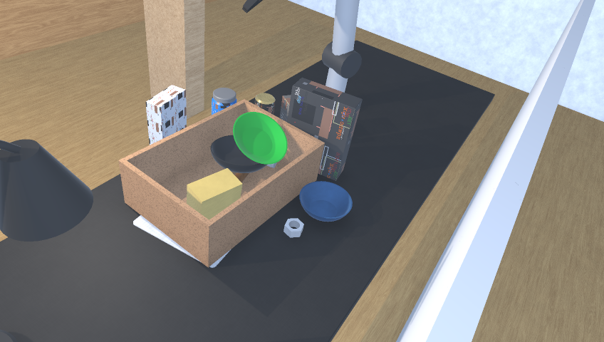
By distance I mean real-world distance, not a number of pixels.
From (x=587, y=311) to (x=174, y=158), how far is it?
6.058ft

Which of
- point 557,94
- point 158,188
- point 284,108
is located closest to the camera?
point 557,94

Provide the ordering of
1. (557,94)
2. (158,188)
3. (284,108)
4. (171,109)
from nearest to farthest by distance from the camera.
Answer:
(557,94) < (158,188) < (171,109) < (284,108)

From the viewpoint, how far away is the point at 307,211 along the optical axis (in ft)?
3.213

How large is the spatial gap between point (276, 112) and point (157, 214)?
1.879ft

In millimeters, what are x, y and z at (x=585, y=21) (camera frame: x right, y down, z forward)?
(484, -255, 739)

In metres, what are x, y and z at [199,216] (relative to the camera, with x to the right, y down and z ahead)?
(-0.190, 0.084, 0.802)

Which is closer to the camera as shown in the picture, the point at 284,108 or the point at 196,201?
the point at 196,201

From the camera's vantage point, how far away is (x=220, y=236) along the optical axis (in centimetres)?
84.2

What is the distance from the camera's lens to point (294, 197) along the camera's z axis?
105.5cm

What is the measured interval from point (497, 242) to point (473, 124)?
128.7 centimetres

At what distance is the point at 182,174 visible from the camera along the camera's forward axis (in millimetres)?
1055

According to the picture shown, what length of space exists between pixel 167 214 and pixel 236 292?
0.679ft

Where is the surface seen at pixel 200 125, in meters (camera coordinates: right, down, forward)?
(-0.241, -0.107, 1.031)

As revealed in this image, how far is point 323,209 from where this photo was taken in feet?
3.407

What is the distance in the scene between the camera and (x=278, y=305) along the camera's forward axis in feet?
2.700

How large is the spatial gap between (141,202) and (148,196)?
1.79 inches

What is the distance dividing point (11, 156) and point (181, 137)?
537 millimetres

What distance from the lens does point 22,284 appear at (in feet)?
2.551

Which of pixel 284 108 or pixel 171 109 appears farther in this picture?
pixel 284 108

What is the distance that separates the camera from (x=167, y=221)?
87.9 centimetres

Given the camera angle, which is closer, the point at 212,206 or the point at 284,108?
the point at 212,206

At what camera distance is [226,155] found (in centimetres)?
108.5
